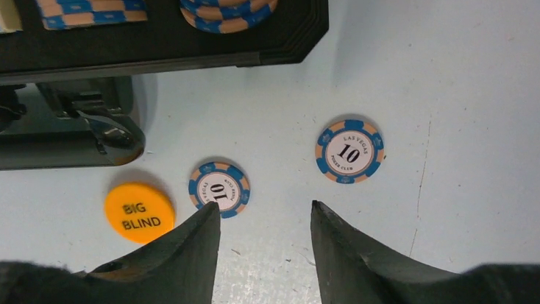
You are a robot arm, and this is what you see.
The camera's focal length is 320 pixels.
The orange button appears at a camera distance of 21.3cm.
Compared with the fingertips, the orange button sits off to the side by 8.5cm left.
